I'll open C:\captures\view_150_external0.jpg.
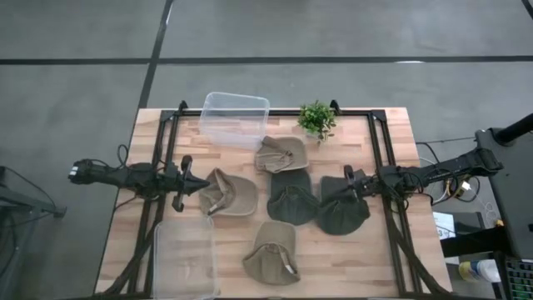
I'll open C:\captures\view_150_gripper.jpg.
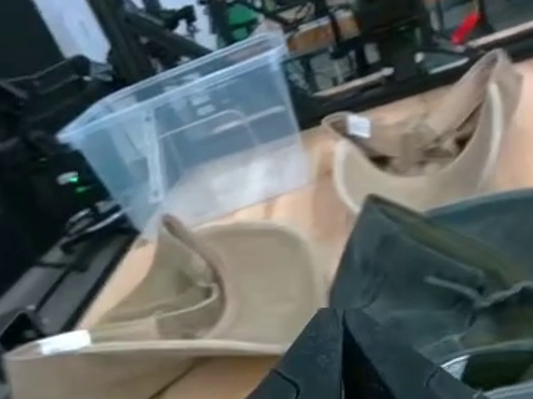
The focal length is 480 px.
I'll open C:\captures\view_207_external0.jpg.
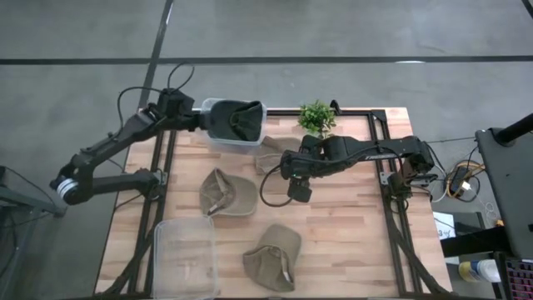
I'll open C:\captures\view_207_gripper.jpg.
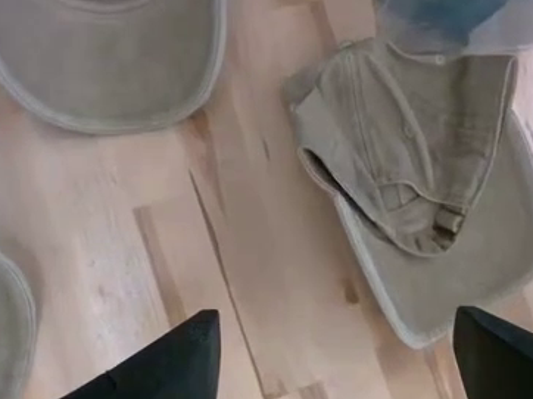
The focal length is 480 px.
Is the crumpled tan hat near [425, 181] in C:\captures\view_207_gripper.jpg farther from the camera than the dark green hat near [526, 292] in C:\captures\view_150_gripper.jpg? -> yes
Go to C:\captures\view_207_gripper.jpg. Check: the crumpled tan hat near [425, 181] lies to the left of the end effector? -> no
